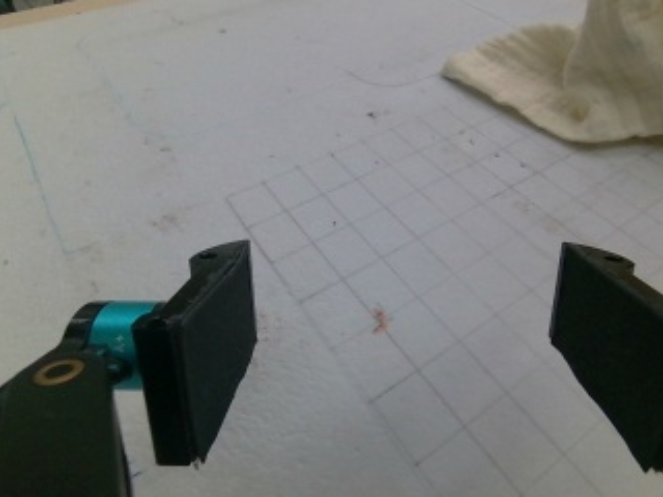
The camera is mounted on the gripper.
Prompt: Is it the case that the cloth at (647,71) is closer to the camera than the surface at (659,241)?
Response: No.

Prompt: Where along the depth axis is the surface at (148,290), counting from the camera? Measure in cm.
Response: 18.3 centimeters.

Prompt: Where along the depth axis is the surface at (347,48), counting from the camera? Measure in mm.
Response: 316 millimeters.

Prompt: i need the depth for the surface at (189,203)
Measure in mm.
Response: 215 millimeters.

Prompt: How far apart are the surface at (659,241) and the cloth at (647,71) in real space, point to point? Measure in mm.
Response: 98 millimeters.

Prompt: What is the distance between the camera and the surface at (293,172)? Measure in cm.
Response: 22.7 centimeters.

